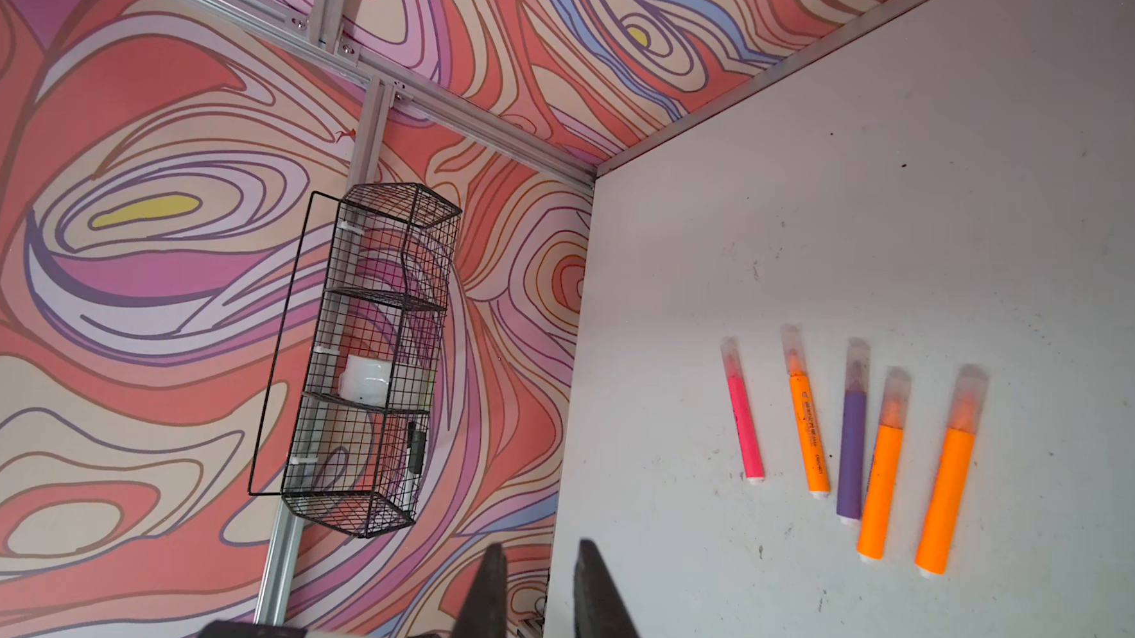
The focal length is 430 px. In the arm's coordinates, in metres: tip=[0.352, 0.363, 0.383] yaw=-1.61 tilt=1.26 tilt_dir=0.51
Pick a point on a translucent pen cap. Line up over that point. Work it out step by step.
Translucent pen cap: at (972, 377)
Spot straight below the gripper: (1029, 557)
Offset right in the image ≈ 0.014 m, after correcting for the viewing angle (in raw pixels, the point is left of the landing spot)
Offset up in the image ≈ 0.103 m
Image right, in the arm's axes = (cos(yaw), sin(yaw)) = (cos(-1.61), sin(-1.61)) = (-0.039, -0.999)
Image up, in the arm's axes = (-sin(yaw), cos(yaw)) = (0.999, -0.039)
Move = offset right × image right + offset up × image up = 0.014 × (-0.039, -0.999) + 0.103 × (0.999, -0.039) = (0.102, -0.018) m
Target = tip + move = (0.352, 0.363) + (0.102, -0.018) = (0.454, 0.345) m
Distance to move = √(0.102² + (-0.018)²) = 0.104 m
Lined up to begin with (within 0.02 m)? 0.104 ≥ 0.02, so no
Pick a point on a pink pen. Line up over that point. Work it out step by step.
Pink pen: at (753, 468)
Spot straight below the gripper: (1029, 557)
Offset right in the image ≈ -0.161 m
Offset up in the image ≈ 0.070 m
Image right, in the arm's axes = (cos(yaw), sin(yaw)) = (cos(-1.61), sin(-1.61)) = (-0.039, -0.999)
Image up, in the arm's axes = (-sin(yaw), cos(yaw)) = (0.999, -0.039)
Move = offset right × image right + offset up × image up = -0.161 × (-0.039, -0.999) + 0.070 × (0.999, -0.039) = (0.076, 0.158) m
Target = tip + move = (0.352, 0.363) + (0.076, 0.158) = (0.428, 0.521) m
Distance to move = √(0.076² + 0.158²) = 0.175 m
Lined up to begin with (within 0.02 m)? 0.175 ≥ 0.02, so no
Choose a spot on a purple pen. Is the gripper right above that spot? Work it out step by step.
Purple pen: at (856, 353)
Spot straight below the gripper: (1029, 557)
Offset right in the image ≈ -0.047 m
Offset up in the image ≈ 0.141 m
Image right, in the arm's axes = (cos(yaw), sin(yaw)) = (cos(-1.61), sin(-1.61)) = (-0.039, -0.999)
Image up, in the arm's axes = (-sin(yaw), cos(yaw)) = (0.999, -0.039)
Move = offset right × image right + offset up × image up = -0.047 × (-0.039, -0.999) + 0.141 × (0.999, -0.039) = (0.143, 0.041) m
Target = tip + move = (0.352, 0.363) + (0.143, 0.041) = (0.495, 0.404) m
Distance to move = √(0.143² + 0.041²) = 0.149 m
Lined up (within 0.02 m)? 0.149 ≥ 0.02, so no
